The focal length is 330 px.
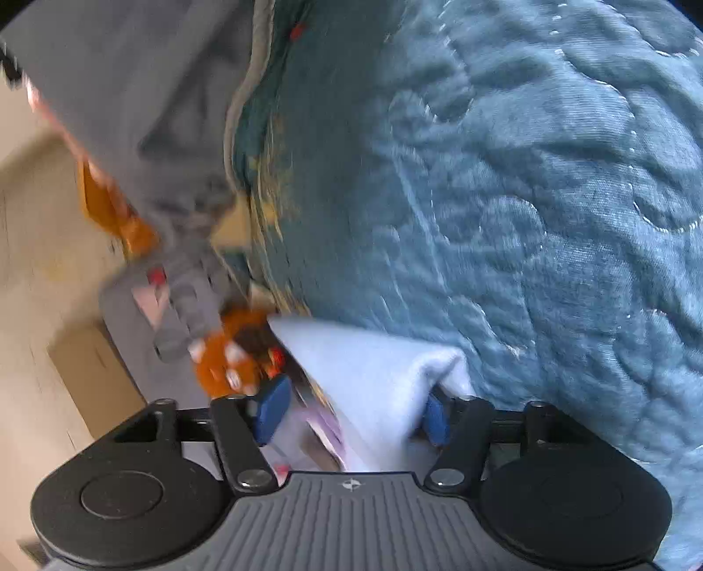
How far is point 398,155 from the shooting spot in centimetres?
11.9

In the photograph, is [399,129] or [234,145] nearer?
[399,129]

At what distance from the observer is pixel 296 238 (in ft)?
0.946

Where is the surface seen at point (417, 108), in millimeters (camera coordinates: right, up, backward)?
(22, 70, -98)

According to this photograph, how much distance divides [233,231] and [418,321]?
1.876ft

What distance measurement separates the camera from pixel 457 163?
0.095 metres

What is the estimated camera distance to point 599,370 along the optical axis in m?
0.077

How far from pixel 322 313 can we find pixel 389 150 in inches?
8.46

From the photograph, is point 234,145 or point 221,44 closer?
point 221,44

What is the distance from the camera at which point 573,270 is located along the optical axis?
0.075 meters

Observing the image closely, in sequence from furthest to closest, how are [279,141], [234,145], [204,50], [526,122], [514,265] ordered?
[234,145] > [279,141] > [204,50] > [514,265] > [526,122]

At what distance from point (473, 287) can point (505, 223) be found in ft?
0.107

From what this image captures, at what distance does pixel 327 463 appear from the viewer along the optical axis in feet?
1.820

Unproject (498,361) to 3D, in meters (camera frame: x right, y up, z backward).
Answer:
(0.057, -0.021, -0.120)

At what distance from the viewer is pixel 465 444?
2.67 inches

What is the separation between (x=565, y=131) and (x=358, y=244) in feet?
0.445

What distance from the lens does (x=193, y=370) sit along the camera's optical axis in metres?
0.749

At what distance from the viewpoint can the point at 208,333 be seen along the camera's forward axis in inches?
28.96

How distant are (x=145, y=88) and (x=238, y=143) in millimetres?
177

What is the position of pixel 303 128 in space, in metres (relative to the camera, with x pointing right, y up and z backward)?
(-0.032, 0.112, -0.182)

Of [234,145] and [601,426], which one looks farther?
[234,145]

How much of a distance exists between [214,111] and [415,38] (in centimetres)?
20.0

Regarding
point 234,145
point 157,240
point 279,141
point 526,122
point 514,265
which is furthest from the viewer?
point 157,240
